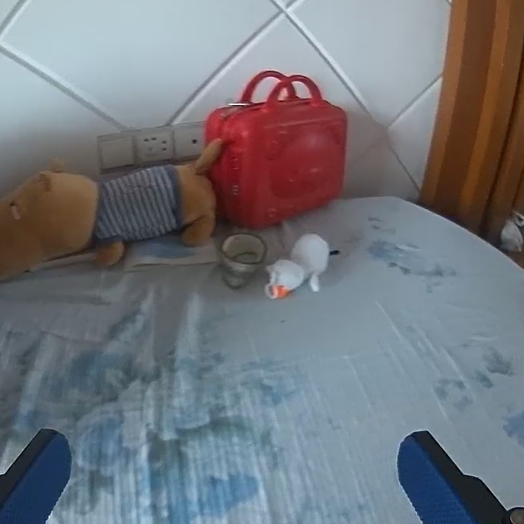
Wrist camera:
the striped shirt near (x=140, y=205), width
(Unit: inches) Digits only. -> 5.7
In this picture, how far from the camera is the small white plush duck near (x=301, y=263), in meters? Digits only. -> 0.637
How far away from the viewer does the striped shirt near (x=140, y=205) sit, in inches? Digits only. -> 25.8
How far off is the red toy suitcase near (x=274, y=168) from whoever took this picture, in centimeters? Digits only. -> 67.8
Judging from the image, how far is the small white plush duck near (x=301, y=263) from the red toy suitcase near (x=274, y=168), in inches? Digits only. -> 7.4
